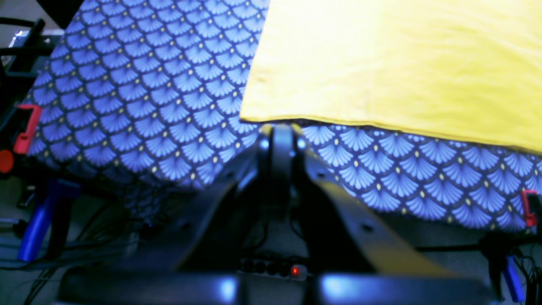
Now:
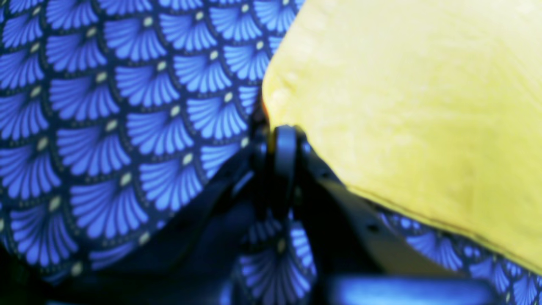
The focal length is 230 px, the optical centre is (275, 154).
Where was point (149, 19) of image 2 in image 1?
[193, 70]
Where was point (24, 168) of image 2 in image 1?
[163, 143]
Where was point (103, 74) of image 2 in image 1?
[181, 99]
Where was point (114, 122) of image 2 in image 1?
[191, 117]
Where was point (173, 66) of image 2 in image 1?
[209, 87]
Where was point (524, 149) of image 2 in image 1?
[406, 73]
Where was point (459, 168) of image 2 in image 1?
[363, 93]
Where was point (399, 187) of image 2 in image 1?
[330, 111]
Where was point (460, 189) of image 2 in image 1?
[366, 104]
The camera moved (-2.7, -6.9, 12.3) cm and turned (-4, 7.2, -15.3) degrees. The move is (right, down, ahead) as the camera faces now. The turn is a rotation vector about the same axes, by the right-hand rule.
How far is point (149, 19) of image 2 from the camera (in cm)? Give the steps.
In image 1: (193, 70)
Lens distortion: small
Without the rotation = (193, 70) rotated by (4, -7.2, 15.3) degrees = (186, 22)
Parallax in x = 186 - 149 = 37 px
Pixels from centre = 186 - 275 = -89 px
Depth = (focal length * move right - pixels from centre * move ahead) / parallax = (230 * (-2.7) - (-89) * 12.3) / 37 = (-621 - (-1094.7)) / 37 = 473.7 / 37 = 12.8 cm
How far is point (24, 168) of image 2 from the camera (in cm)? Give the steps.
In image 1: (163, 143)
Lens distortion: too large to triangulate
Estimated depth ~ 9.9 cm
